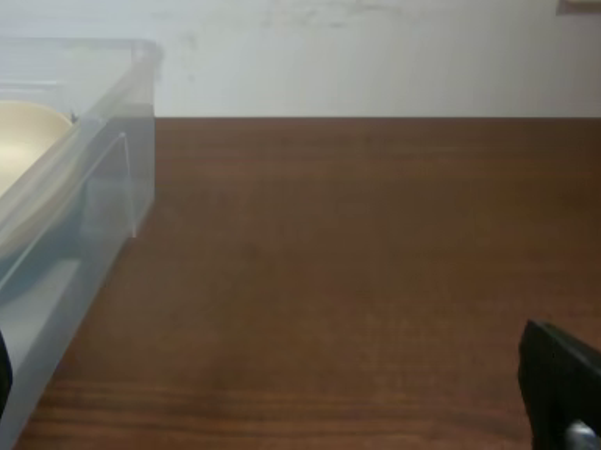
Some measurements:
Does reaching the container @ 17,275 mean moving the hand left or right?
left
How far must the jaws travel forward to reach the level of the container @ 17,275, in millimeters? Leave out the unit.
116
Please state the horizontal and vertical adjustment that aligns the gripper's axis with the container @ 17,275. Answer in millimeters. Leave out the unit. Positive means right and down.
[-107, 69]
